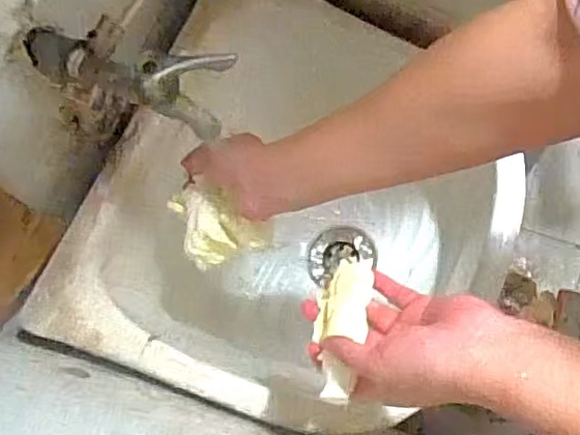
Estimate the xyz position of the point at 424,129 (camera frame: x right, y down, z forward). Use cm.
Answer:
(8.3, -5.4, 37.9)

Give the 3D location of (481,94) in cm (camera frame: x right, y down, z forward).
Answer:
(10.8, -6.9, 34.3)

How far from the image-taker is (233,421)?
58.1cm

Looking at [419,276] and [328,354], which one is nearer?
[328,354]

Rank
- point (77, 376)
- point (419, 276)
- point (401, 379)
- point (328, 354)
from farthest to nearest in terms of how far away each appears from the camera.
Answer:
1. point (419, 276)
2. point (77, 376)
3. point (328, 354)
4. point (401, 379)

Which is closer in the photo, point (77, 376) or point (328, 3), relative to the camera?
point (77, 376)

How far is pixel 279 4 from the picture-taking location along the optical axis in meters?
0.660

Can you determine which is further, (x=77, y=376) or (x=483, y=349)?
(x=77, y=376)

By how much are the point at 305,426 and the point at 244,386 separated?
0.221 feet

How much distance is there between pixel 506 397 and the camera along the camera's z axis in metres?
0.336

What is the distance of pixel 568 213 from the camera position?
108.5 centimetres

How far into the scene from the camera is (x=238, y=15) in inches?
25.67

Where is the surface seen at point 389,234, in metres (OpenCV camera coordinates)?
(0.142, 0.024, 0.879)

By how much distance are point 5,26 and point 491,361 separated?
0.300 metres

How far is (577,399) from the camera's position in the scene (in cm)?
31.8

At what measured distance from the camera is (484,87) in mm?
340

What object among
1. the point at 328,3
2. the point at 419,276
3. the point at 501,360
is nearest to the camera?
the point at 501,360

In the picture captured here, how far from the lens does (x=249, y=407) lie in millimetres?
598

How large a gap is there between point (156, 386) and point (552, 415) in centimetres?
38.2

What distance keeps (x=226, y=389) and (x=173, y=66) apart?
0.319 meters

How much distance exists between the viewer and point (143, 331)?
0.604 metres

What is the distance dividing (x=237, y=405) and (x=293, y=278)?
281mm

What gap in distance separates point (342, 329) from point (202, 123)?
18.5 centimetres
